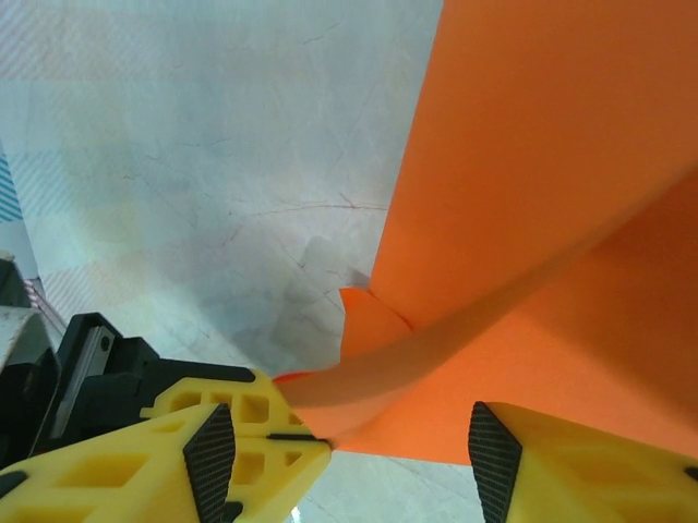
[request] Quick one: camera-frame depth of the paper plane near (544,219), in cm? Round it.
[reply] 10 cm
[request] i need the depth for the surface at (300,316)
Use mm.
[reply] 181 mm
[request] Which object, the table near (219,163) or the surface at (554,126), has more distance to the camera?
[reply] the table near (219,163)
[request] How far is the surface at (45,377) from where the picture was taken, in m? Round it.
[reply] 0.13 m
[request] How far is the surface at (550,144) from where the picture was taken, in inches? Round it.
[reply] 4 in
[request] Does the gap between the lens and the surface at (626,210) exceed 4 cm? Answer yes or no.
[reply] yes
